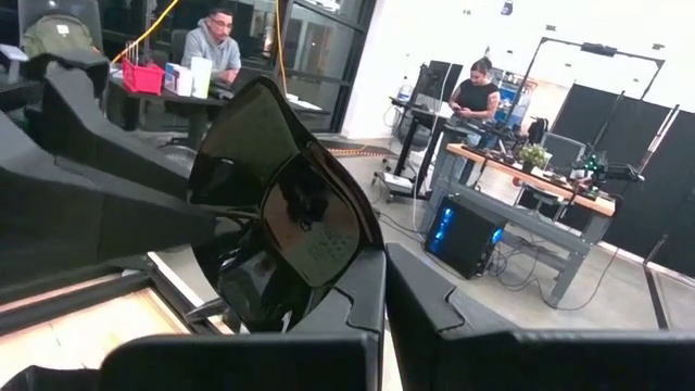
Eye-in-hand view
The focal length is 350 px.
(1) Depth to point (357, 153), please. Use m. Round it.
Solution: 4.81
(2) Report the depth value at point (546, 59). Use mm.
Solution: 3823
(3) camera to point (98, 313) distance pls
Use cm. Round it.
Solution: 46
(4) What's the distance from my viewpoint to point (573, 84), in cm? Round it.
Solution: 381
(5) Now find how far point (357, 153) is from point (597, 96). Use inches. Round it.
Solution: 111
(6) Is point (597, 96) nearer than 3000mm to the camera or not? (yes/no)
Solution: no
